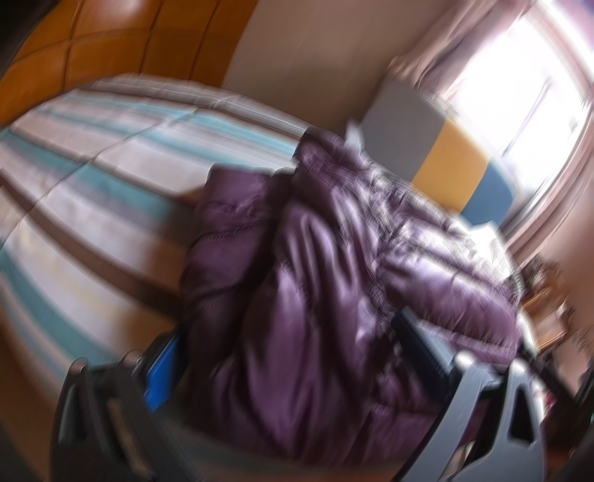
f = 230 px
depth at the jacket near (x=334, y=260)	110 millimeters
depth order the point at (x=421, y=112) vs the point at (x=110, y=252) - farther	The point at (x=421, y=112)
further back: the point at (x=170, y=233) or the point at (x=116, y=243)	The point at (x=170, y=233)
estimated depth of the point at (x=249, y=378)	74 millimeters
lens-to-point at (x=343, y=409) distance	81 millimeters
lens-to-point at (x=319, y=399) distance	81 millimeters
